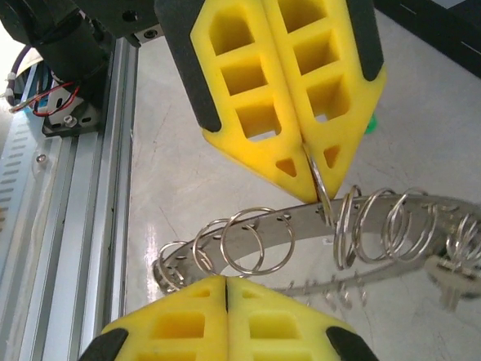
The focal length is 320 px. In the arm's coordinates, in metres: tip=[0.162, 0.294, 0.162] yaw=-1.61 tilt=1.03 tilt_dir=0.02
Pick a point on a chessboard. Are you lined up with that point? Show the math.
Chessboard: pixel (442, 9)
Where the gripper would land if lowered straight down: (250, 343)
Error right in the picture ~ 0.202 m
Error up in the picture ~ 0.275 m
Picture right, in the arm's axes = (cos(yaw), sin(yaw)) = (cos(-1.61), sin(-1.61)) = (-0.039, -0.999)
Picture up, in the arm's axes = (-sin(yaw), cos(yaw)) = (0.999, -0.039)
Move = error right * picture right + error up * picture up = 0.202 * (-0.039, -0.999) + 0.275 * (0.999, -0.039) = (0.267, -0.213) m
New position = tip + move = (0.162, 0.294) + (0.267, -0.213) = (0.429, 0.081) m
Length of the move = sqrt(0.267**2 + (-0.213)**2) = 0.342 m
Lined up (within 0.02 m)? 0.342 >= 0.02, so no
